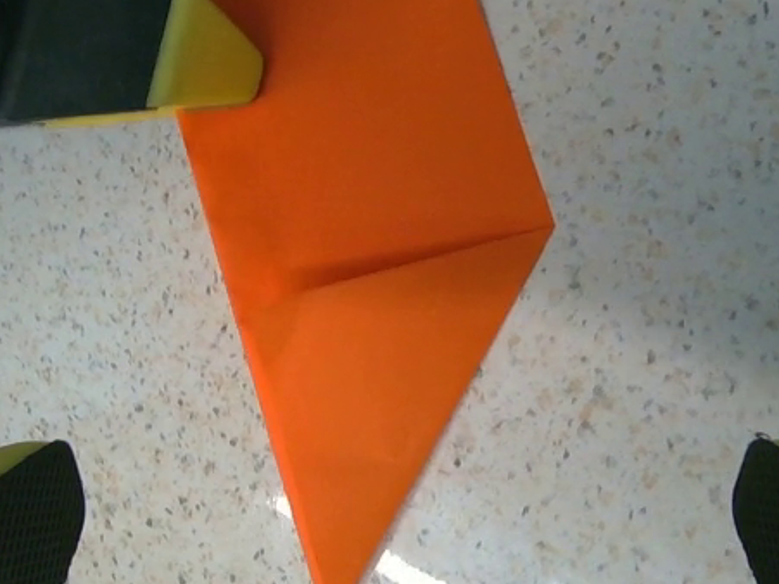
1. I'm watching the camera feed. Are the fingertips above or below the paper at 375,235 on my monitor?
below
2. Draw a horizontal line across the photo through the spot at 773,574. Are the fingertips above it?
yes
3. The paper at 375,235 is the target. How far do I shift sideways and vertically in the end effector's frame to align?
left 0.8 cm, down 2.0 cm
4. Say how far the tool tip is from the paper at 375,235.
11.4 cm
